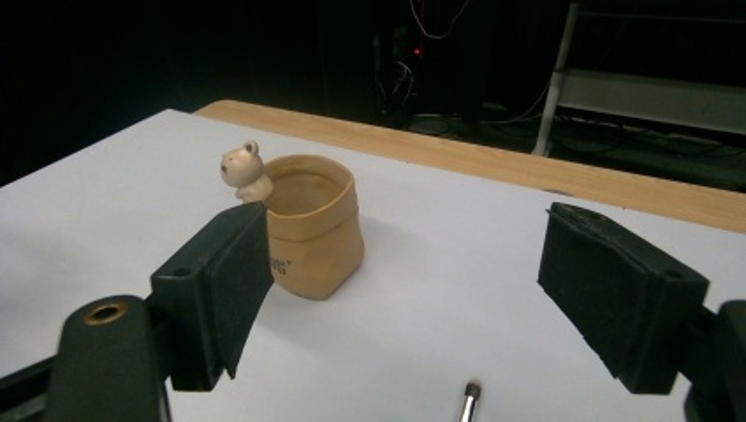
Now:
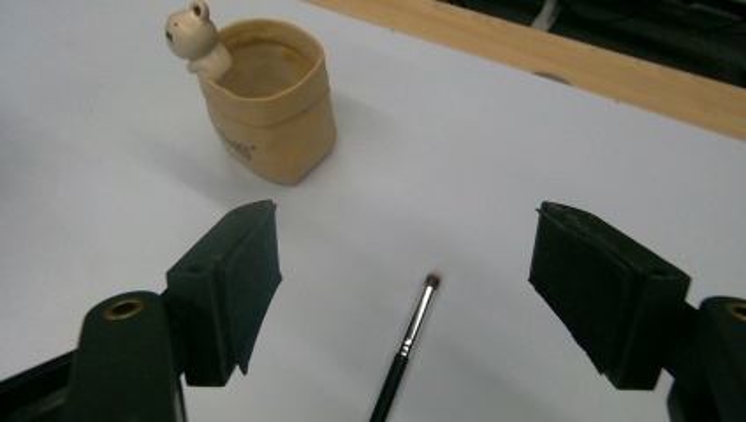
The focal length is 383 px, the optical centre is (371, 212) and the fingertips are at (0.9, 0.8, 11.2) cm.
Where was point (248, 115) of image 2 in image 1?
[286, 230]
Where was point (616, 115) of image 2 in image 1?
[625, 219]
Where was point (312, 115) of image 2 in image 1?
[343, 230]
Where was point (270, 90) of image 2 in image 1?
[304, 210]
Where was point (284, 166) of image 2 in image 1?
[316, 279]
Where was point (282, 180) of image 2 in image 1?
[314, 294]
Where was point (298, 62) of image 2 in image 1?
[328, 188]
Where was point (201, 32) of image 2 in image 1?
[250, 164]
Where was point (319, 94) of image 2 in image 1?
[350, 211]
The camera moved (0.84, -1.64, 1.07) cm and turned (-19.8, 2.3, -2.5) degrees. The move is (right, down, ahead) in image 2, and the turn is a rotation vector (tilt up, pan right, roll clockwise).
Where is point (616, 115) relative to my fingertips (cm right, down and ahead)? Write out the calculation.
Match in image 1: (625, 219)
Lens distortion: small, but the shift is too small to rely on once the turn is undone
Depth by eye ≈ 28.9 cm
Right of the camera ≈ 18.7 cm
Down from the camera ≈ -7.4 cm
Offset = (right, down, depth) - fingertips = (18.7, -7.4, 28.9) - (0.9, 0.8, 11.2) = (17.8, -8.2, 17.7) cm
Between the fingers? no
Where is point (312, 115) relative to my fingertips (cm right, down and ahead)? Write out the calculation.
Match in image 1: (343, 230)
Lens distortion: small
Corrected for the turn = (343, 230) rotated by (19.8, -2.3, 2.5) degrees = (328, 92)
Parallax in y = 92 - 115 = -23 px
Pixels from centre = 92 - 212 = -120 px
Depth = (focal length × move down - pixels from centre × move ahead) / parallax = (383 × (-1.64) - (-120) × 1.07) / (-23) = (-628.12 - (-128.4)) / (-23) = -499.72 / (-23) = 21.7 cm
Right of the camera = (x - centre x) × depth / focal length = (312 - 371) × 21.7 / 383 = -3.3 cm
Down from the camera = (y - centre y) × depth / focal length = (115 - 212) × 21.7 / 383 = -5.5 cm
Offset = (right, down, depth) - fingertips = (-3.3, -5.5, 21.7) - (0.9, 0.8, 11.2) = (-4.2, -6.3, 10.5) cm
Between the fingers? no
